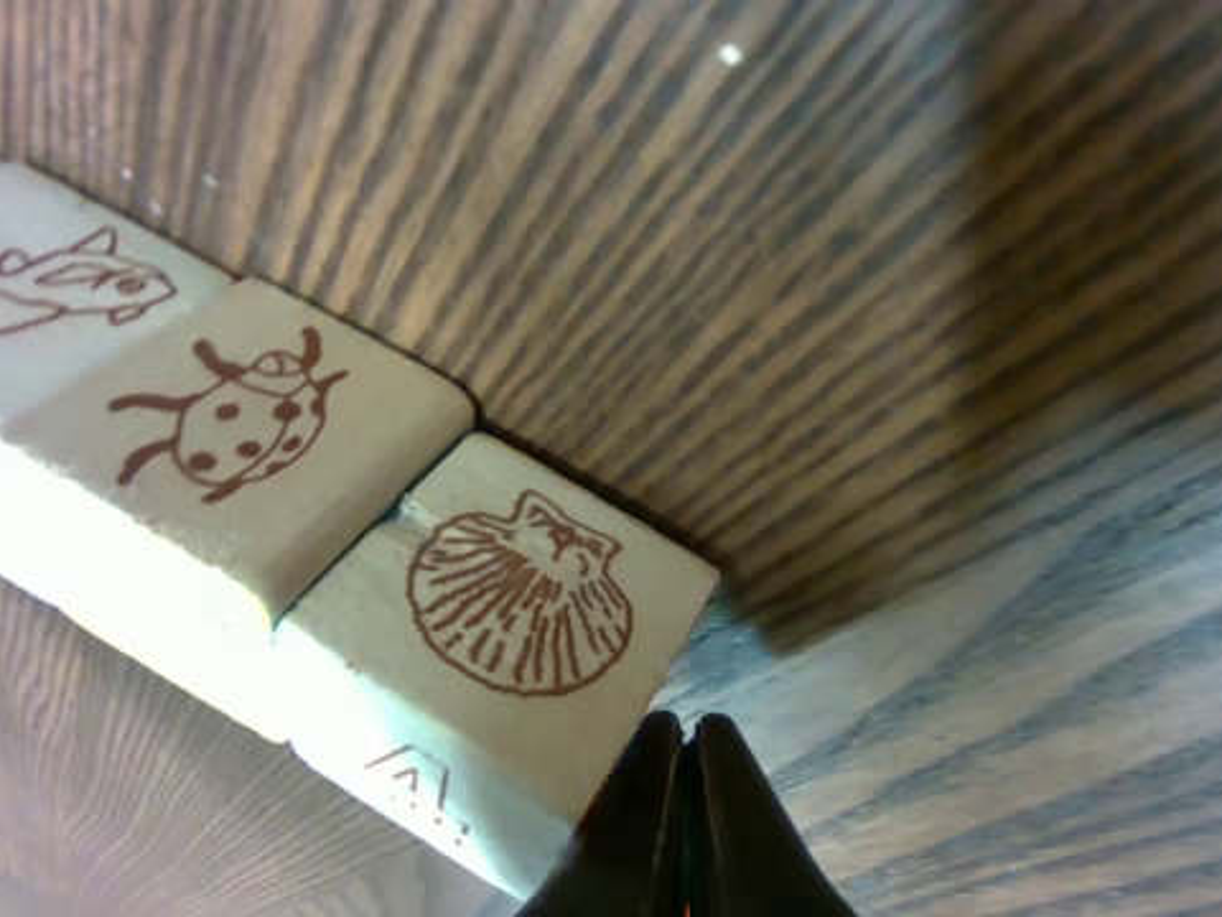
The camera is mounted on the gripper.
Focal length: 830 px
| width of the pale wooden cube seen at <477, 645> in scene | 32 millimeters |
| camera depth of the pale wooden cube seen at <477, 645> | 76 millimeters |
